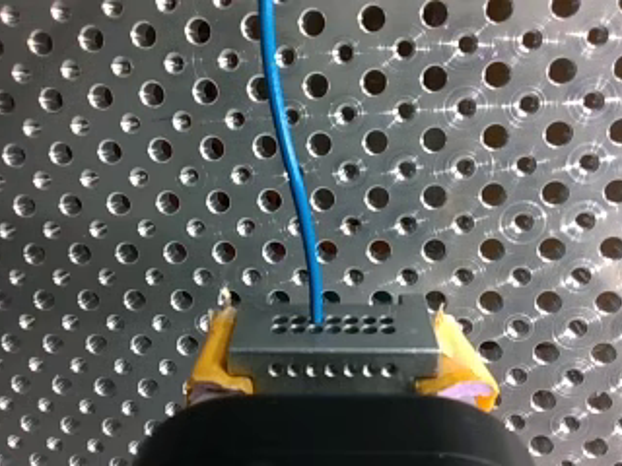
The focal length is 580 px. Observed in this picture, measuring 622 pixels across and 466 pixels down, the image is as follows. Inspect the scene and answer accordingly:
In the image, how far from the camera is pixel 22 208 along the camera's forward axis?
0.790 feet

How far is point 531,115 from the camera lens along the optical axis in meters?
0.20

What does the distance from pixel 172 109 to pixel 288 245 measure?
0.214 ft

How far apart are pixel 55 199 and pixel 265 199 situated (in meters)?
0.08

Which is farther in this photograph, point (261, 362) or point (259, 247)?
point (259, 247)

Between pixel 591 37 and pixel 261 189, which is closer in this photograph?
pixel 591 37

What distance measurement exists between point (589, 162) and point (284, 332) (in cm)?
13.7

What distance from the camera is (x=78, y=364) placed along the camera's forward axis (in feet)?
0.84

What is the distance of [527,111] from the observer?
0.646ft

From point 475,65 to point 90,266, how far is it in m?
0.17

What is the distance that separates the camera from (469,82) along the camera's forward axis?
0.20m

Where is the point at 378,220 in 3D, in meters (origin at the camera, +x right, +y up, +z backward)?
(0.025, 0.005, -0.213)

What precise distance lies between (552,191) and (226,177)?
117 mm

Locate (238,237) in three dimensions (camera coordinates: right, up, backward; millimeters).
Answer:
(-28, -2, -225)

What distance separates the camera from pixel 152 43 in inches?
8.40

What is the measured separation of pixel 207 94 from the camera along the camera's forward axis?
0.22 metres

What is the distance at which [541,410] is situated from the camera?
22.2 centimetres

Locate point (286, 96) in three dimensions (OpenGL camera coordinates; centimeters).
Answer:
(-0.8, 4.8, -20.7)

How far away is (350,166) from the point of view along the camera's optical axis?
0.21 m

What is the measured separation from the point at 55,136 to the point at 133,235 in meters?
0.05

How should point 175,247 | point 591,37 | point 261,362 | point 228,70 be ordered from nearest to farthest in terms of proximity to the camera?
point 261,362 → point 591,37 → point 228,70 → point 175,247

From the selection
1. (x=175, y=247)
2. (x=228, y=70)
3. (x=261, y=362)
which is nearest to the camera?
(x=261, y=362)
